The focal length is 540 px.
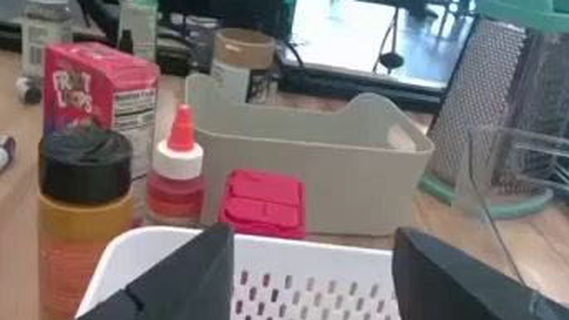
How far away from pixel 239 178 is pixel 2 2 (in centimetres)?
60.9

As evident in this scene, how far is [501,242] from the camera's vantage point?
1.553 ft

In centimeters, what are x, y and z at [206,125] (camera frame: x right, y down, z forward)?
(-7.0, -3.1, 48.3)

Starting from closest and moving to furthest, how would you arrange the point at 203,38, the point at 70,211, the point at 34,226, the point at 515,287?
the point at 515,287 < the point at 70,211 < the point at 34,226 < the point at 203,38

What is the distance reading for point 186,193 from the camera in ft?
1.033

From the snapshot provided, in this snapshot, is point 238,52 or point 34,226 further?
point 238,52

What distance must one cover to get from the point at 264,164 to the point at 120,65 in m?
0.122

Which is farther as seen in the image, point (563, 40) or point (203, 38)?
point (203, 38)

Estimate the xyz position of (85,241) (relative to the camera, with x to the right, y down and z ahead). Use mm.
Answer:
(-96, 39, 258)

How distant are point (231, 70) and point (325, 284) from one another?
0.950 ft

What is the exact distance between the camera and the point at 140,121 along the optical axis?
1.170ft

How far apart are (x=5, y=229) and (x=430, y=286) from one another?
0.356 metres

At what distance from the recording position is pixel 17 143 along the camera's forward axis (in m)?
0.481

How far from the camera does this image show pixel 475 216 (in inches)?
20.21

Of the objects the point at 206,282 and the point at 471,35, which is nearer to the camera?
the point at 206,282

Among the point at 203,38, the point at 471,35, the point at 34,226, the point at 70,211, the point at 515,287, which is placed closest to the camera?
the point at 515,287

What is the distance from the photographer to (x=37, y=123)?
1.728ft

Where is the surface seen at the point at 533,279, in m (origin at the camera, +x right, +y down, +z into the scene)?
(0.199, 0.096, 0.435)

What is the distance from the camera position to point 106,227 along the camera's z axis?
26.1cm

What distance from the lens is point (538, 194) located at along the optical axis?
1.809ft

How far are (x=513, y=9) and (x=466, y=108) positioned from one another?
9.8cm

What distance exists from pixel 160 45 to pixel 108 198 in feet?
1.816

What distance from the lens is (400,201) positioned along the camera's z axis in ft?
1.343
